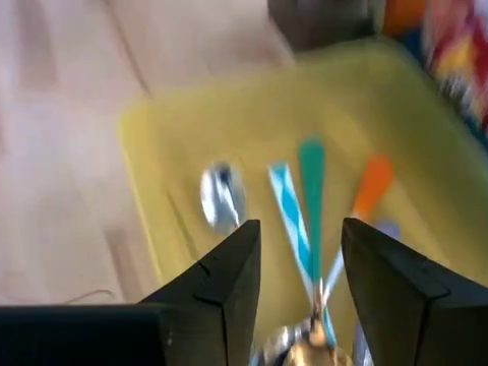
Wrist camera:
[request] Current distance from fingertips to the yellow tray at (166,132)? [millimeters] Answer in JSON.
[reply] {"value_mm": 138}
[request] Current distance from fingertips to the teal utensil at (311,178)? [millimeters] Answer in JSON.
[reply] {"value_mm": 138}
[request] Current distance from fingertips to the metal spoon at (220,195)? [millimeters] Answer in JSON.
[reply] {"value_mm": 120}
